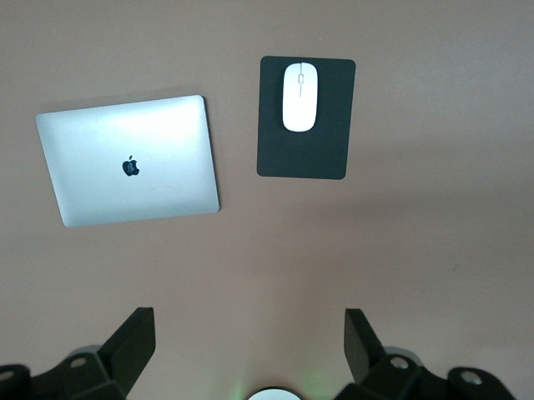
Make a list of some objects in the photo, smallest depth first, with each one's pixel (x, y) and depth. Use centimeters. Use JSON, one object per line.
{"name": "white computer mouse", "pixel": [300, 79], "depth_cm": 54.1}
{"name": "silver laptop", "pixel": [152, 159], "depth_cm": 58.7}
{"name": "black mouse pad", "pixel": [321, 152], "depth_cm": 59.1}

